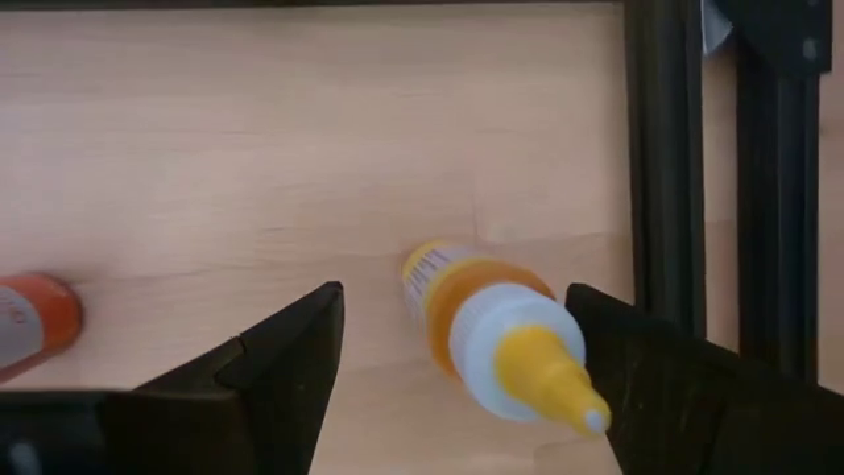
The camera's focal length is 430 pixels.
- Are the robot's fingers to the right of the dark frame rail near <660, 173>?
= No.
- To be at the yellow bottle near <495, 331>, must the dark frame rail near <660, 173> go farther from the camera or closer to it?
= closer
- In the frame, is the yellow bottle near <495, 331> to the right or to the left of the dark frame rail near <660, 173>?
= left
